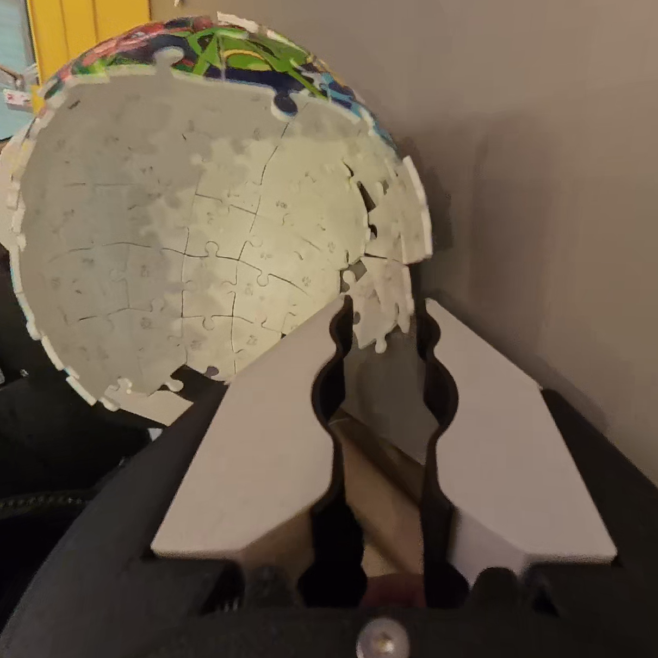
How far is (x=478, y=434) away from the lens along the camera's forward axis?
0.080 m

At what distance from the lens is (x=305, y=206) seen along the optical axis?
6.99 inches

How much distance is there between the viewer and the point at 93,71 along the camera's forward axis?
10.4 centimetres

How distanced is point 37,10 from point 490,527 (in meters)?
0.574

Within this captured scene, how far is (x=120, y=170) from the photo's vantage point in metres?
0.152

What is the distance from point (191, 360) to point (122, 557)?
14.0cm

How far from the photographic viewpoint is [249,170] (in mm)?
170

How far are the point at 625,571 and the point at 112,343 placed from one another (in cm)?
16.6

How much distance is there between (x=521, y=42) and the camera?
11.0 cm

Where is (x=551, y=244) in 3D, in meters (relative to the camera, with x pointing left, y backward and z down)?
(-0.058, -0.107, -0.022)

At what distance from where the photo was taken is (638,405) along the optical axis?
0.091 meters

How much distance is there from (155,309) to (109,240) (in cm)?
3.2

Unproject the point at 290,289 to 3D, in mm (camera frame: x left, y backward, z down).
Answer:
(15, -201, -17)

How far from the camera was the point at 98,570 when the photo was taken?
64mm

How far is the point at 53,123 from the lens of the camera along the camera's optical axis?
0.383ft

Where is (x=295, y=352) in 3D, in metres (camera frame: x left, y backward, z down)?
(0.007, -0.107, 0.006)
